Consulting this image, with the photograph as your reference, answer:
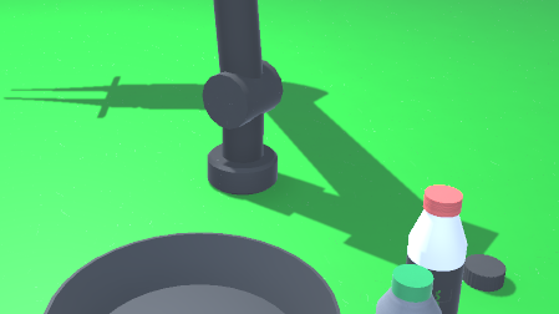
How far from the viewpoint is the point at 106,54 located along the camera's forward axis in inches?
52.40

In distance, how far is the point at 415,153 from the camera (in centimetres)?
98.8

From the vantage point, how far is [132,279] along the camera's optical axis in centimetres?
68.7

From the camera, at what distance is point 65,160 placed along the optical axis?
0.942 m

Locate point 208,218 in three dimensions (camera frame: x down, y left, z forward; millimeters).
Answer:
(68, 79, 824)

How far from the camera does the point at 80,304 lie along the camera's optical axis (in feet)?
2.102

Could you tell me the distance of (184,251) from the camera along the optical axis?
708 mm

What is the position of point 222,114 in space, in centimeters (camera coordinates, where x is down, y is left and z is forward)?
(-4.9, 6.6, 84.1)

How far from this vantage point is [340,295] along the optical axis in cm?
70.6

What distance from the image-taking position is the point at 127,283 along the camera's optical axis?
68.4cm
